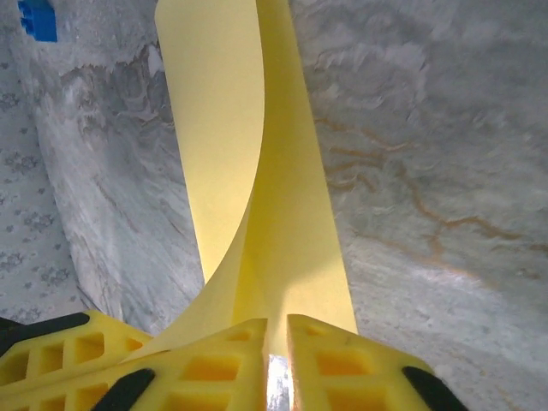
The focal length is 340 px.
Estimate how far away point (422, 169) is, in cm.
10.2
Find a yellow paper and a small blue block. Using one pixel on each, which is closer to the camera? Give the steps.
Yellow paper: at (269, 247), depth: about 16.6 cm
Small blue block: at (43, 32), depth: about 33.9 cm
Comparison: 16.6 < 33.9
Answer: yellow paper
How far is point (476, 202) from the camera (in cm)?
9.3
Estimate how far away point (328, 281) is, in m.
0.143
